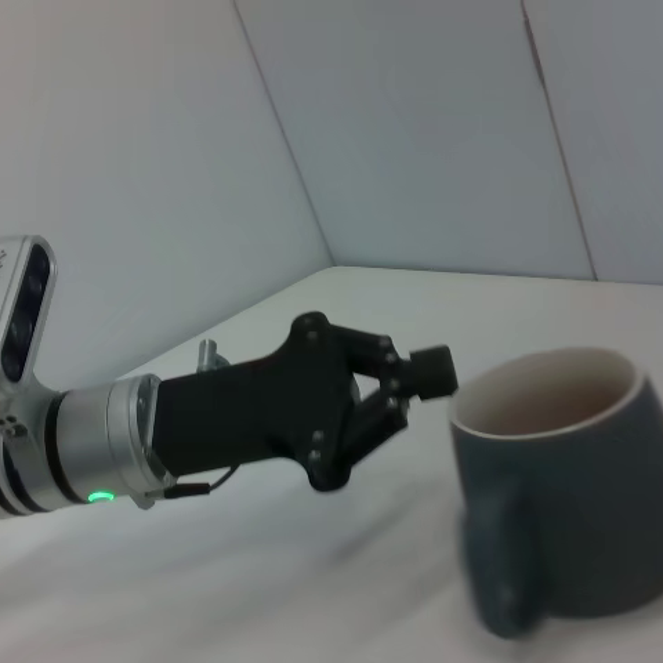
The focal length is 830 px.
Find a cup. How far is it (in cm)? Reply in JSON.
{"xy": [571, 511], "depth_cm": 32.3}
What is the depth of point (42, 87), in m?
0.846
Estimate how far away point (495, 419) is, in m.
0.366
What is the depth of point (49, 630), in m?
0.486
